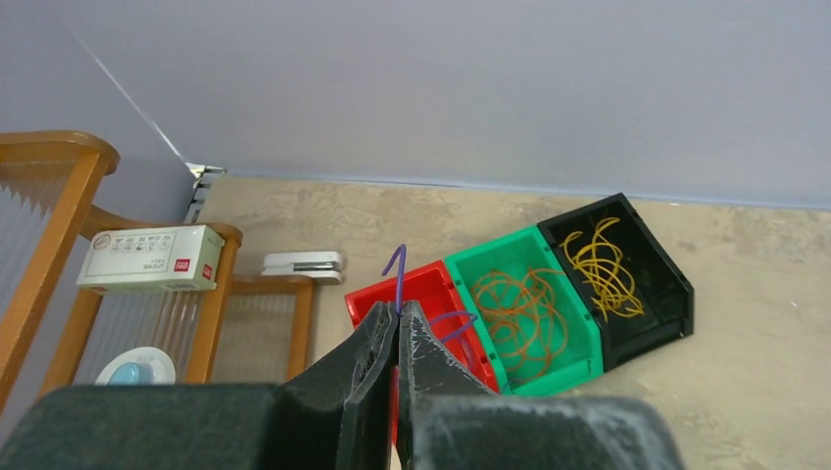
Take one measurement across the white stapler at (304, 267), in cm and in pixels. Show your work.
True size ~ 10.1 cm
Opposite edges: (264, 267), (341, 267)
Apparent size = 341 - 264 = 77 px
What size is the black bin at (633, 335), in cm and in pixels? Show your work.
True size ~ 18.1 cm
Opposite edges: (590, 204), (657, 347)
Apparent size = sqrt((657 - 590)**2 + (347 - 204)**2) = 158 px
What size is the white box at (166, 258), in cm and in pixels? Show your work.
True size ~ 11.8 cm
Opposite edges: (85, 261), (219, 257)
Apparent size = sqrt((219 - 85)**2 + (261 - 257)**2) = 134 px
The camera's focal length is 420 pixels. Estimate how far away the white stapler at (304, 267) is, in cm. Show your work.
Distance = focal length * true size / apparent size = 420 * 10.1 / 77 = 55.1 cm
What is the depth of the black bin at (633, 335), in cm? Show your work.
Distance = focal length * true size / apparent size = 420 * 18.1 / 158 = 48.1 cm
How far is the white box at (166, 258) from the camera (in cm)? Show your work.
Distance = focal length * true size / apparent size = 420 * 11.8 / 134 = 37.0 cm
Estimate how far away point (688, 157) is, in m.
0.535
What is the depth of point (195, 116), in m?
0.567
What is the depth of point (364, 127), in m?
0.551
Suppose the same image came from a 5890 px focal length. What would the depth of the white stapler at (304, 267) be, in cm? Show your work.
Distance = focal length * true size / apparent size = 5890 * 10.1 / 77 = 772.6 cm
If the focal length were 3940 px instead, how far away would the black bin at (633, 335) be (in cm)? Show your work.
Distance = focal length * true size / apparent size = 3940 * 18.1 / 158 = 451.4 cm
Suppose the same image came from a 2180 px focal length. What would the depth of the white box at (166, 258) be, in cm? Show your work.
Distance = focal length * true size / apparent size = 2180 * 11.8 / 134 = 192.0 cm
